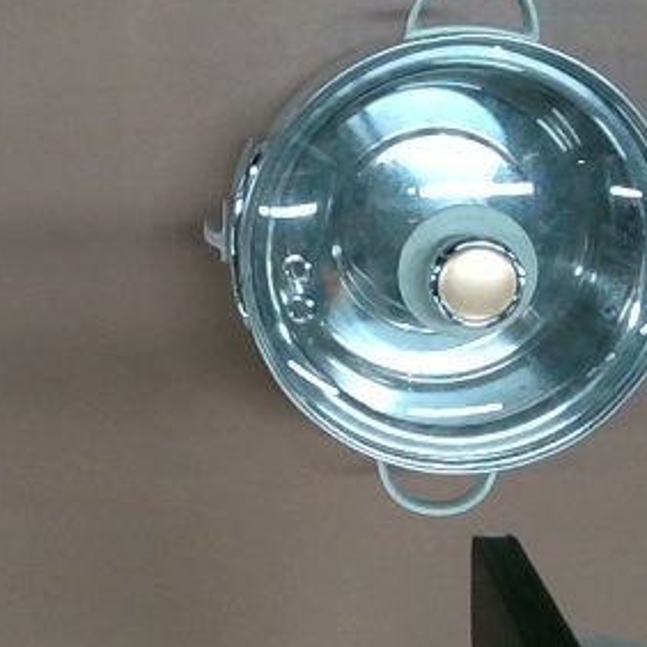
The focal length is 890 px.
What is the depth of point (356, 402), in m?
0.519
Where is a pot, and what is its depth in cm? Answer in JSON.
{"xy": [464, 283], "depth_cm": 43.1}
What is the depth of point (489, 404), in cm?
54.4
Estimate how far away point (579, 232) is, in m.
0.536
